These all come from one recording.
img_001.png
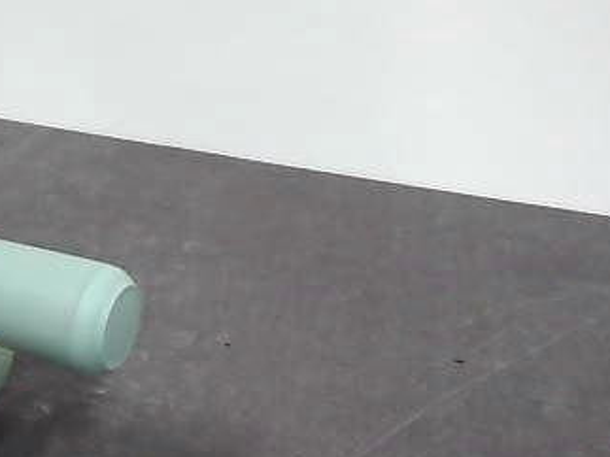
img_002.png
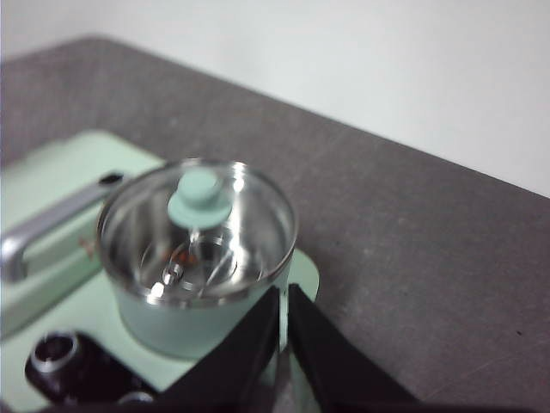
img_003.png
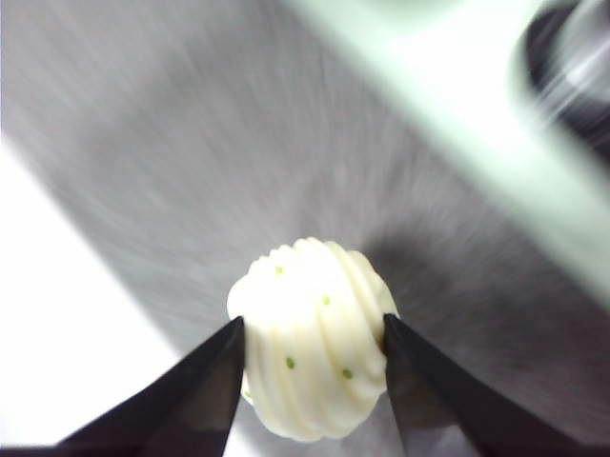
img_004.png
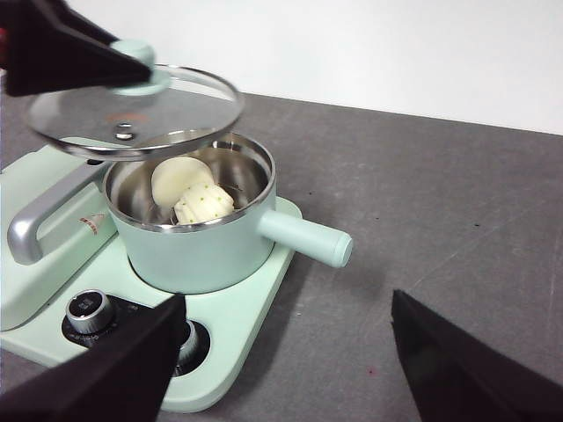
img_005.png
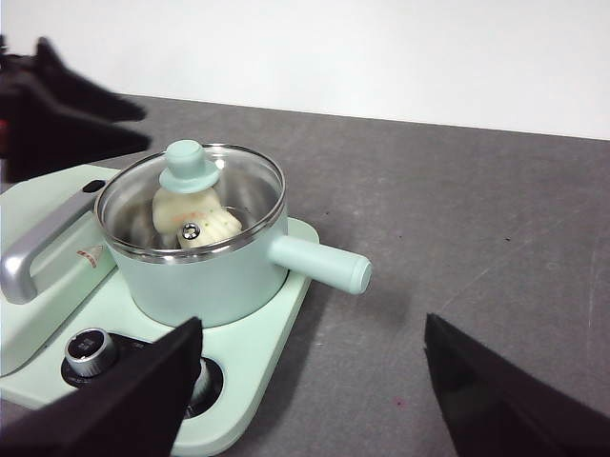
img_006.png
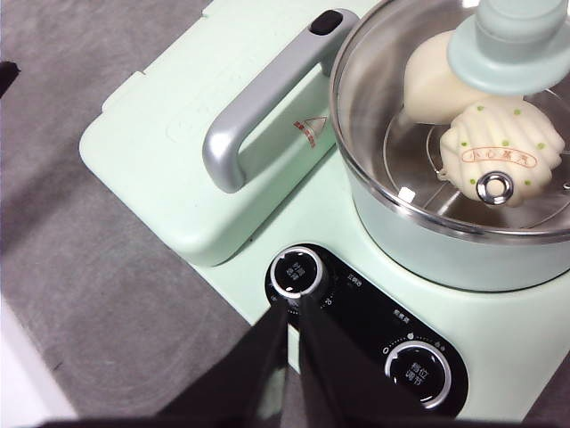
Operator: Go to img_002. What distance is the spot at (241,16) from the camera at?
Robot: 749 mm.
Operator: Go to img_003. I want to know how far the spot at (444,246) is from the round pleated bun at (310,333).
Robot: 99 mm.
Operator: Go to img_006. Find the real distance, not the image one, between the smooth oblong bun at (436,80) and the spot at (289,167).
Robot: 103 mm.
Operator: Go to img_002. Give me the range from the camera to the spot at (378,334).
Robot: 419 mm.
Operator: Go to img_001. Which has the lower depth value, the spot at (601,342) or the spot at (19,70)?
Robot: The spot at (601,342).
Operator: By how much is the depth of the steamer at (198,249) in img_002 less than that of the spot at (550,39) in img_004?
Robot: 274 mm.
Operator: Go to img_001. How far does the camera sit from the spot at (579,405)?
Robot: 447 mm.
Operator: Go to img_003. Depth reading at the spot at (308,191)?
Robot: 202 mm.
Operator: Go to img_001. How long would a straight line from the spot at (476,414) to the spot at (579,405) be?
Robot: 62 mm.
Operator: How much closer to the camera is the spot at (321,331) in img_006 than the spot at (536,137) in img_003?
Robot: 39 mm.
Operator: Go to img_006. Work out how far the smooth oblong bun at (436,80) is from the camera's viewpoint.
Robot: 218 mm.
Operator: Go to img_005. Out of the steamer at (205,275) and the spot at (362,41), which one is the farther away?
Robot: The spot at (362,41).
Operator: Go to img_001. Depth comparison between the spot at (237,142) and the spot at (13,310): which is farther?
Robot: The spot at (237,142).
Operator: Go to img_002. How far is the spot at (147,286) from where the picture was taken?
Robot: 332 mm.
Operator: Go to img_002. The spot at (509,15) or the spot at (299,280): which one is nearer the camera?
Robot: The spot at (299,280).
